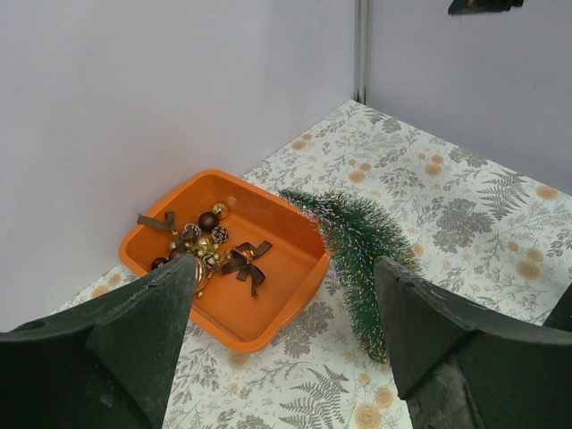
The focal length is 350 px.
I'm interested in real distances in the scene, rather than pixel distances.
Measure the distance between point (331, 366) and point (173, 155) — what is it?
1.720ft

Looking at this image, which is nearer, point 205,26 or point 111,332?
point 111,332

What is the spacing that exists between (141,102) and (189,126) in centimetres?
11.7

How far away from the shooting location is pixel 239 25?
2.263ft

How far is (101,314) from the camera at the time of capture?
82mm

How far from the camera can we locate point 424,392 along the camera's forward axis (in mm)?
94

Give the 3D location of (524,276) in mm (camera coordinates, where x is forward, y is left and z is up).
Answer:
(644, -442, -110)

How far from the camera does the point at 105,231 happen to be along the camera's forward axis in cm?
72.8

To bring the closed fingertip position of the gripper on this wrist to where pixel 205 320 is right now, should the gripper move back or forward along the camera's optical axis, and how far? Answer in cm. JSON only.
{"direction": "forward", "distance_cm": 41.5}

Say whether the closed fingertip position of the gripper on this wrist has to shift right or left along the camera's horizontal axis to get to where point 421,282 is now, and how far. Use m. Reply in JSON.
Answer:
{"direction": "right", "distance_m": 0.044}

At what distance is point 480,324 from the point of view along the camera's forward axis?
0.247 feet

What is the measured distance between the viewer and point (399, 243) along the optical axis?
0.386 m

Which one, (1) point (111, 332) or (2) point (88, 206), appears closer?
(1) point (111, 332)

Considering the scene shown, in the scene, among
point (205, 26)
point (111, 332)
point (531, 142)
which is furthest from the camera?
point (531, 142)

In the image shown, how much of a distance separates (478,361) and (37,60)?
640 millimetres

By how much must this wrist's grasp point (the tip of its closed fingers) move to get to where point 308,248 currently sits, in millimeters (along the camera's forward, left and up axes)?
(572, -46, -43)

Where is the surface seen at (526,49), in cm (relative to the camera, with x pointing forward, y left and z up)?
(67.9, -47.2, 33.1)

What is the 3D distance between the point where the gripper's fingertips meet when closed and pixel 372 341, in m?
0.429

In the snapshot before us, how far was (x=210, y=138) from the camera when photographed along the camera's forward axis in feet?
2.580

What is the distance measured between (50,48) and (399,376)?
2.035 ft

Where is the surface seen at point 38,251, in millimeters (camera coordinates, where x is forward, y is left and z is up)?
(648, 467, -63)

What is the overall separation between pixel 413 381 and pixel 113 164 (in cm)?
68.4

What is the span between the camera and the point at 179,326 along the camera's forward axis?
0.127 m

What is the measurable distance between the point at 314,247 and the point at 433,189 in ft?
1.066

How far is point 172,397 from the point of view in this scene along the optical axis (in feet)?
1.967

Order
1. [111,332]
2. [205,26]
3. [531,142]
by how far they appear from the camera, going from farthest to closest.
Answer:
[531,142]
[205,26]
[111,332]

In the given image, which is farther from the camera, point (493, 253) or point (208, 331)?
point (493, 253)
